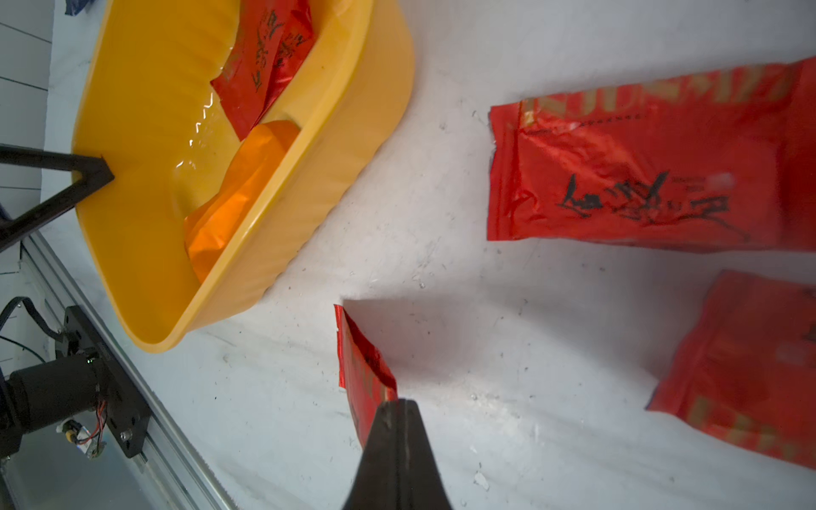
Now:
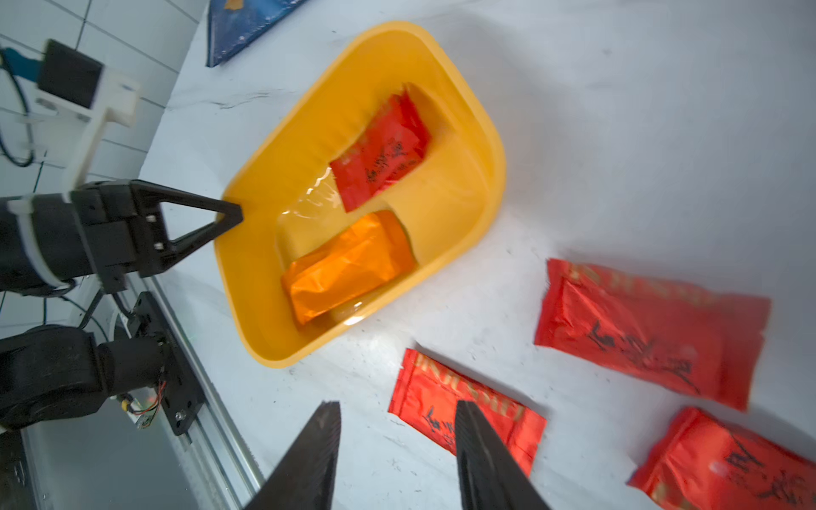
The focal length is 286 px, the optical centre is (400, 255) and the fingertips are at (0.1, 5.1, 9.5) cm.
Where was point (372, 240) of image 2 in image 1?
[266, 161]
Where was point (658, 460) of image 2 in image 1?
[690, 364]
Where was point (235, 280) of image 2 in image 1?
[112, 257]
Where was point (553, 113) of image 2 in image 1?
out of view
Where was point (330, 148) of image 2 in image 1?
[206, 59]
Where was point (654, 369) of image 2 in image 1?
[669, 222]
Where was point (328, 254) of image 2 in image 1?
[219, 195]
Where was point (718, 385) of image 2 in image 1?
[779, 219]
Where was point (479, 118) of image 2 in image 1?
out of view
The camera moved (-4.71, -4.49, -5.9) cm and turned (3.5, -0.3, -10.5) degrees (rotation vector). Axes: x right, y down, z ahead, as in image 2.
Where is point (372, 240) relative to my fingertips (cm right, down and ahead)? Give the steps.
Match in image 1: (266, 161)
Lens distortion: small
With the camera's turn undone = (266, 161) rotated by (-3.5, 0.3, 10.5) degrees = (288, 158)
Disparity in x = 288 - 372 = -84 px
Pixels from centre = 288 - 400 = -112 px
Depth = (focal length · move right - pixels from centre · move ahead) / disparity = (286 · (-4.71) - (-112) · (-5.9)) / (-84) = (-1347.06 - 660.8) / (-84) = -2007.86 / (-84) = 23.9 cm
Right of the camera = (x - centre x) · depth / focal length = (372 - 400) · 23.9 / 286 = -2.3 cm
Down from the camera = (y - centre y) · depth / focal length = (240 - 255) · 23.9 / 286 = -1.3 cm
Offset = (right, down, depth) - fingertips = (-2.3, -1.3, 23.9) - (0.1, 5.1, 9.5) = (-2.4, -6.4, 14.4) cm
Is that point where the fingertips would close? no
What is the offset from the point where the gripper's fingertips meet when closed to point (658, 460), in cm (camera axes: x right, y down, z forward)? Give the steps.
Match in image 1: (690, 364)
Lens distortion: small, but non-square pixels can throw off triangulation
Estimated depth ≈ 16.0 cm
Right of the camera ≈ 14.6 cm
Down from the camera ≈ 10.7 cm
Offset = (right, down, depth) - fingertips = (14.6, 10.7, 16.0) - (0.1, 5.1, 9.5) = (14.5, 5.6, 6.5) cm
Is that point where the fingertips would close? no
